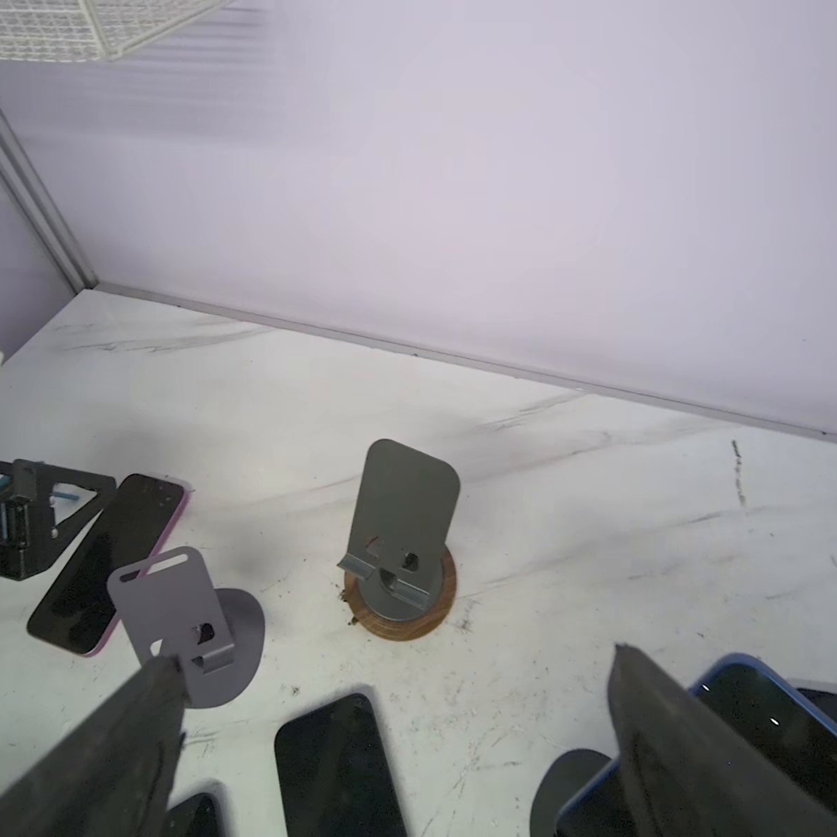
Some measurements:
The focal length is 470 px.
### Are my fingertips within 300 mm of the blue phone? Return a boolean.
true

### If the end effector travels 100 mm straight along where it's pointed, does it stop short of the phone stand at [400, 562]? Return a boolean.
true

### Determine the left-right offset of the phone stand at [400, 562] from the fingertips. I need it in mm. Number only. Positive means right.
5

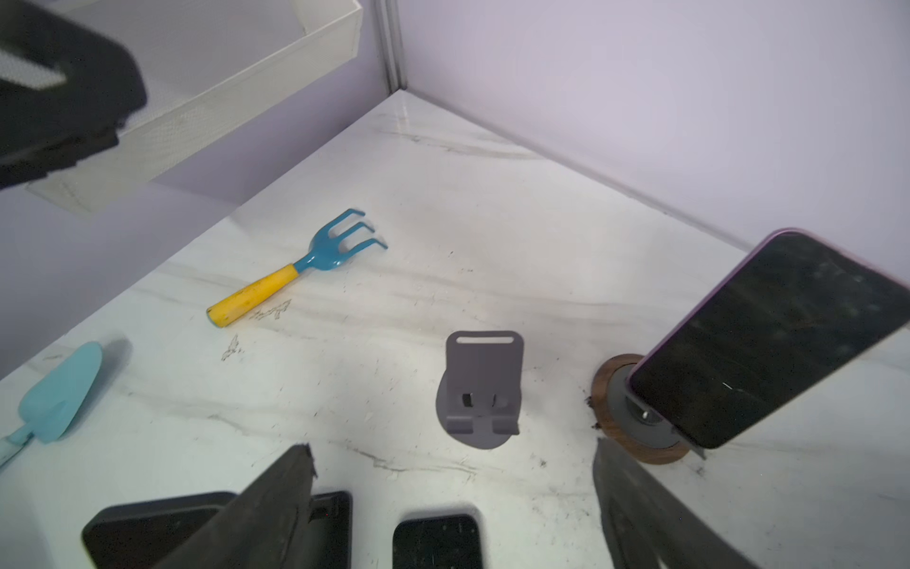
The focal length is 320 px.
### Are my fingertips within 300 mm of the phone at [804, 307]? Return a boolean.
true

